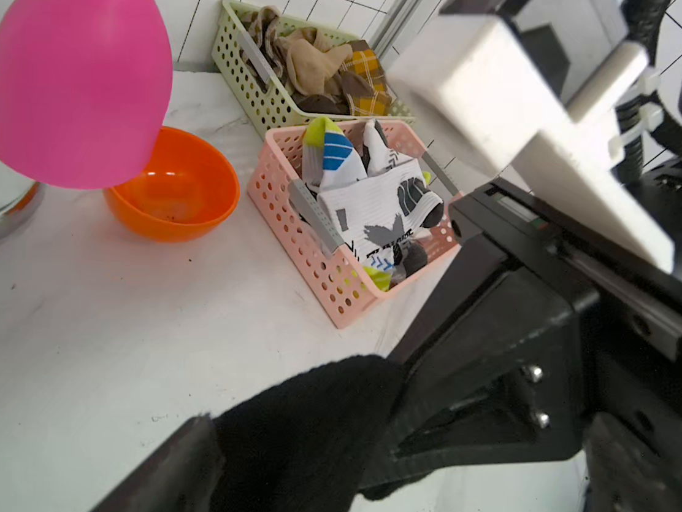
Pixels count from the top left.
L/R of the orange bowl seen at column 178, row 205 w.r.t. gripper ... left
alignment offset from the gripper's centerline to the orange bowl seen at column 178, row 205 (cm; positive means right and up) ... -20.0, -9.9
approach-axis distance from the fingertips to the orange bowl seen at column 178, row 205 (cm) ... 29.1
